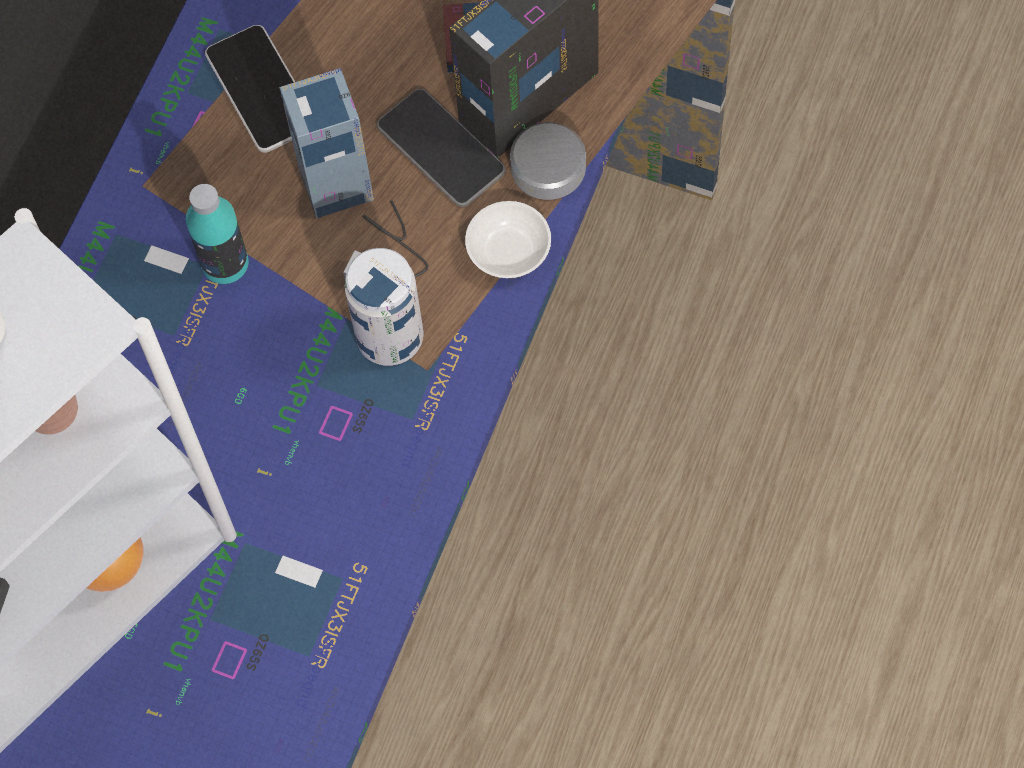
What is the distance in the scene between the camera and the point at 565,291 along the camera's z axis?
370.6 cm

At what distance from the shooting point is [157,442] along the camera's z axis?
7.937 ft

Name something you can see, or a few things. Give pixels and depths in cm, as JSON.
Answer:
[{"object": "jar", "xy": [384, 306], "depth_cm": 251.1}]

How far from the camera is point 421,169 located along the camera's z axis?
273.6 cm

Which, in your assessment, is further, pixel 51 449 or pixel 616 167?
pixel 616 167

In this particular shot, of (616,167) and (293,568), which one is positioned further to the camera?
(616,167)

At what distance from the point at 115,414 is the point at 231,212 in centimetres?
42.0

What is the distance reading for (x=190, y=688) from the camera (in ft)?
8.247

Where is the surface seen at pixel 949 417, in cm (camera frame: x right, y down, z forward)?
(65.3, 5.0, 360.4)

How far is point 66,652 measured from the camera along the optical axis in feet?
8.268

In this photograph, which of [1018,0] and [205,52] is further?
[1018,0]

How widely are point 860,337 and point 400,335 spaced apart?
125.8 centimetres

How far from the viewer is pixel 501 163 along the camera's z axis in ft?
8.972

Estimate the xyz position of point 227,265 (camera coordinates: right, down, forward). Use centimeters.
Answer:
(-31.3, -13.0, 265.6)

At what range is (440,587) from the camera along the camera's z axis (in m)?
3.525

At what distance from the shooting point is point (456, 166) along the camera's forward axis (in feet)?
8.972

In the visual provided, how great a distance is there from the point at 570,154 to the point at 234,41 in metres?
0.426

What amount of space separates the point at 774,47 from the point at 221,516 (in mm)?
1680
